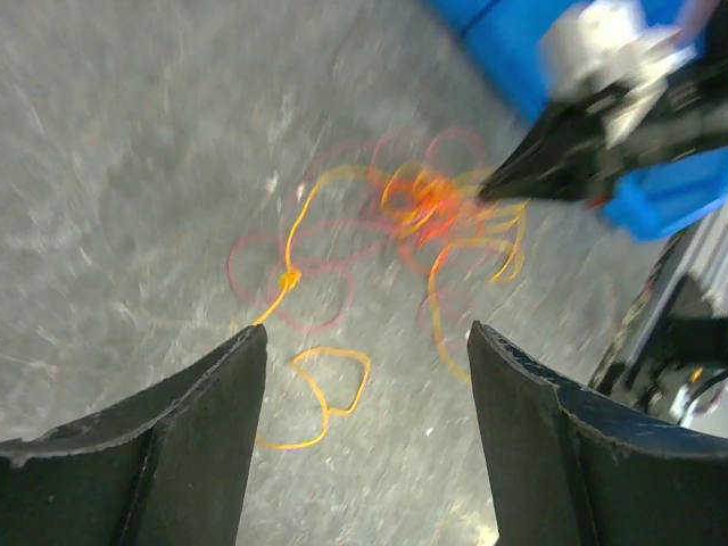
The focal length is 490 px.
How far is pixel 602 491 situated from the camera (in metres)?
0.06

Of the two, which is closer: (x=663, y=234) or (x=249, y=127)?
(x=249, y=127)

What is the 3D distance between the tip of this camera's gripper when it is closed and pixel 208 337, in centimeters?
23.9

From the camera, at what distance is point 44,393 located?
0.31 metres

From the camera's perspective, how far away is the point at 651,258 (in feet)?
1.98

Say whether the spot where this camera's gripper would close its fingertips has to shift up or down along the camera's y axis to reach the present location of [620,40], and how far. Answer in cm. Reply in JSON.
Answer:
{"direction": "up", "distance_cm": 14.2}

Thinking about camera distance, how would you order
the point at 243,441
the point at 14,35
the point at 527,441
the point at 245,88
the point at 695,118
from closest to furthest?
the point at 527,441
the point at 243,441
the point at 695,118
the point at 14,35
the point at 245,88

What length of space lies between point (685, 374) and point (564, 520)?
625 millimetres

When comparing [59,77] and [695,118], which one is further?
[59,77]

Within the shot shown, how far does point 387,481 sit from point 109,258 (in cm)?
27.4

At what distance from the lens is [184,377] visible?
0.10m

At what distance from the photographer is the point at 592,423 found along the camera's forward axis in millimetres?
76

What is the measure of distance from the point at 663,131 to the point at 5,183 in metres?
0.42

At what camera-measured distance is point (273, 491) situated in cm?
36.3

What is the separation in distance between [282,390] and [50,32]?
0.989 feet

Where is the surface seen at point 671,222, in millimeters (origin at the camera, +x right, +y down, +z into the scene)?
(330, -54, 514)

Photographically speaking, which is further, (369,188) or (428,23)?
(428,23)

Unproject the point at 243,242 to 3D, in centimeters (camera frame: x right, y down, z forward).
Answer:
(-9.2, -2.3, 37.9)

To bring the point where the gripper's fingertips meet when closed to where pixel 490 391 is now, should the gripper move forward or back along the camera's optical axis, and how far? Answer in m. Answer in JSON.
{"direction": "back", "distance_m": 0.028}

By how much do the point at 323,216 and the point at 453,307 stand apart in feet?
0.49

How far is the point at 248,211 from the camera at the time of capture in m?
0.39

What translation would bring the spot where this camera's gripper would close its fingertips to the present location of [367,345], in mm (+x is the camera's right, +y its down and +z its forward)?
(3, 41, 265)

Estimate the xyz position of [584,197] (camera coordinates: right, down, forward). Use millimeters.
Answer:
(166, -57, 365)

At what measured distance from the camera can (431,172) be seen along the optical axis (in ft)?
1.54

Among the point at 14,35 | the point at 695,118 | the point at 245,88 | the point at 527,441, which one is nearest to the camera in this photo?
the point at 527,441

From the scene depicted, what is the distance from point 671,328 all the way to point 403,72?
0.43 meters

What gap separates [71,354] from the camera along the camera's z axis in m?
0.32
